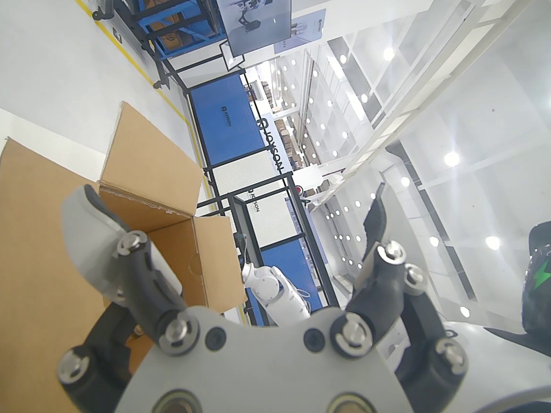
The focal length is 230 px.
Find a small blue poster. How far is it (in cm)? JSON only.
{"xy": [315, 23], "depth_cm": 348.1}
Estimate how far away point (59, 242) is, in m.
0.20
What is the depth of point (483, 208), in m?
3.94
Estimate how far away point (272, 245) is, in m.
3.20
